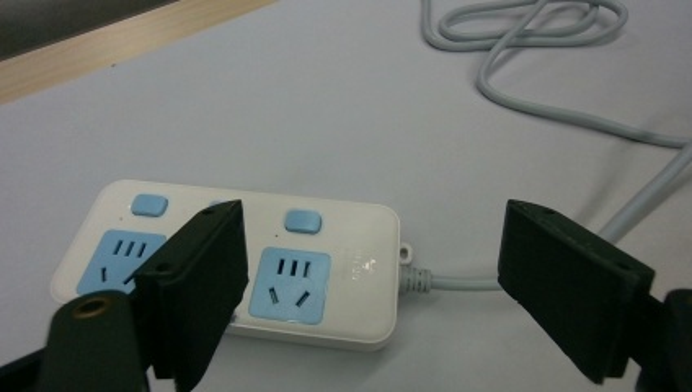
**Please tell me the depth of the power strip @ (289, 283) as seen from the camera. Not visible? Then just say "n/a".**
0.168 meters.

